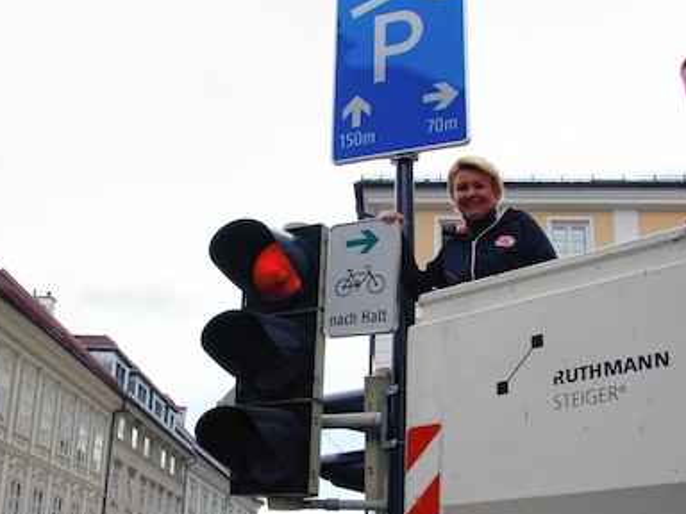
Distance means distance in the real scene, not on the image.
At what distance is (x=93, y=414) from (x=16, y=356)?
10704 millimetres

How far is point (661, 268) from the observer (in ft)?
10.1

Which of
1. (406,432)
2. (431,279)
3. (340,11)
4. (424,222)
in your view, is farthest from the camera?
(424,222)

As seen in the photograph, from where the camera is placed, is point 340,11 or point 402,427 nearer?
point 402,427

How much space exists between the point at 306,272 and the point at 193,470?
230 ft

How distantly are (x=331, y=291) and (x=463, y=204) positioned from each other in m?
0.73

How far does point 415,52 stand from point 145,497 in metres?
57.2

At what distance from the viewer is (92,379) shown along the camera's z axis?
47977 mm

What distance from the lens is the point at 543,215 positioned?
3588 centimetres

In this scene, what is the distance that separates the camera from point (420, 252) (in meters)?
34.1

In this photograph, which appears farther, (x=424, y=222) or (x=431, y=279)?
(x=424, y=222)

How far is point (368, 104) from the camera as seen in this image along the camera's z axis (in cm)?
528

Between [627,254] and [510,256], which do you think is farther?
[510,256]

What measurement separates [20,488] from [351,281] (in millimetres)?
38748

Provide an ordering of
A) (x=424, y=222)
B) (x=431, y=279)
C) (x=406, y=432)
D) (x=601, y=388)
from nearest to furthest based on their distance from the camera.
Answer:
(x=601, y=388) → (x=406, y=432) → (x=431, y=279) → (x=424, y=222)

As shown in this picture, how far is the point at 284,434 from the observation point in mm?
4296

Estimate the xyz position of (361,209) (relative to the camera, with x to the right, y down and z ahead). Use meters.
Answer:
(0.66, -1.67, 35.85)

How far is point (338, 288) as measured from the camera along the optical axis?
15.1ft

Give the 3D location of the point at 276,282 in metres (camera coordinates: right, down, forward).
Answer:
(-0.31, 0.12, 4.64)

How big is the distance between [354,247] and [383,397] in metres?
0.72

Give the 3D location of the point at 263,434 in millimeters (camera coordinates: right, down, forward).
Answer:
(-332, 743, 4237)

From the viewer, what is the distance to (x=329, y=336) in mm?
4553

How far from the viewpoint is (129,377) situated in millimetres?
59206
